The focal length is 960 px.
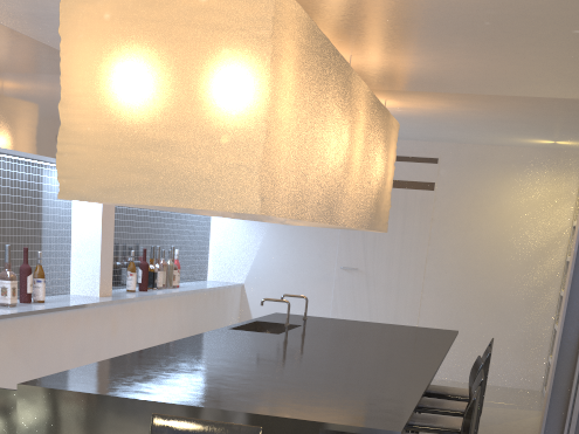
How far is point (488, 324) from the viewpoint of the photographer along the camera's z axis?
5460 mm

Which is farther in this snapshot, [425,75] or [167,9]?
[425,75]

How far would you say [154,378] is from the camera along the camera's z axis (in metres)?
2.26

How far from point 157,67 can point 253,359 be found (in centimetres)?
95

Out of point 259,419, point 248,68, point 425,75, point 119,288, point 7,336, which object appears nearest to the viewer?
point 259,419

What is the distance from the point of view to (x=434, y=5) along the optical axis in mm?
2480

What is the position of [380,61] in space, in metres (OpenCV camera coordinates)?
(0.27, -0.43, 3.25)

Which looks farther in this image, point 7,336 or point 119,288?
point 119,288

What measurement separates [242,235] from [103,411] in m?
3.80

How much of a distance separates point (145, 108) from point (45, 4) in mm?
828

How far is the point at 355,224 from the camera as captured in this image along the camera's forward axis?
3.34 metres

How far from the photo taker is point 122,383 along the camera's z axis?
2.15 meters

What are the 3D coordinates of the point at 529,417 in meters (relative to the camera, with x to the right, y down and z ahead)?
(1.11, 0.89, 4.47)

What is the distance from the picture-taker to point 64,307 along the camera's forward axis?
335 cm

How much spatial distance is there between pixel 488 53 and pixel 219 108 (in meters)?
1.17

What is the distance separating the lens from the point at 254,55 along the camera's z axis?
6.73ft

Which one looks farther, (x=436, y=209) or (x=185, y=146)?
(x=436, y=209)

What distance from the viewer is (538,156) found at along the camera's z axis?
545 centimetres

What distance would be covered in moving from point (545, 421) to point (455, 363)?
1971 mm

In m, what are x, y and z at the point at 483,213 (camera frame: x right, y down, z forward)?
(1.03, 0.01, 5.49)

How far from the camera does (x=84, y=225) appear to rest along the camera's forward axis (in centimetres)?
390

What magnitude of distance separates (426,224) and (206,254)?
4.05ft

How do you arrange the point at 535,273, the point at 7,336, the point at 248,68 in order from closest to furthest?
1. the point at 248,68
2. the point at 7,336
3. the point at 535,273
